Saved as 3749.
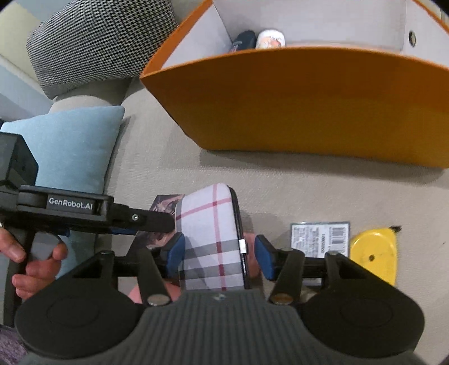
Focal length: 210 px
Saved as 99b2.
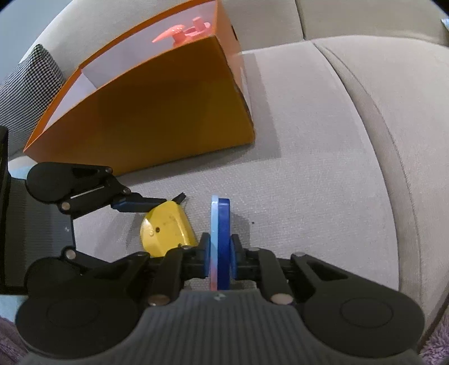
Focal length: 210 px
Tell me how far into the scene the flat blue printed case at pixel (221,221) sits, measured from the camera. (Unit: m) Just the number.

0.143

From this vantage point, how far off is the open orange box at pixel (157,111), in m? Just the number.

0.169

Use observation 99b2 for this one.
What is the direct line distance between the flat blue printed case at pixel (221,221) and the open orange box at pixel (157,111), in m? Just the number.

0.111

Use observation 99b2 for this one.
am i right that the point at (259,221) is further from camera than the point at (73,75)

no

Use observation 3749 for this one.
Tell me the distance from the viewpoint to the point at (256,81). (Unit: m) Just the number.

0.130

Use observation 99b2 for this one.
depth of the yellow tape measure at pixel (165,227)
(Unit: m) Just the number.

0.187

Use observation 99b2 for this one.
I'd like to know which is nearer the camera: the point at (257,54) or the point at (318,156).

point at (318,156)

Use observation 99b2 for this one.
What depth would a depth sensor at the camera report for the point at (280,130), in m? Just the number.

0.210

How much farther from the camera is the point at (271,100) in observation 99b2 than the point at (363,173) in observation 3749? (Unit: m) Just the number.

0.045

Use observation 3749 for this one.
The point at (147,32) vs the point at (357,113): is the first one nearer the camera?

no

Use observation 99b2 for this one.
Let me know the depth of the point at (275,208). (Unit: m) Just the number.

0.184

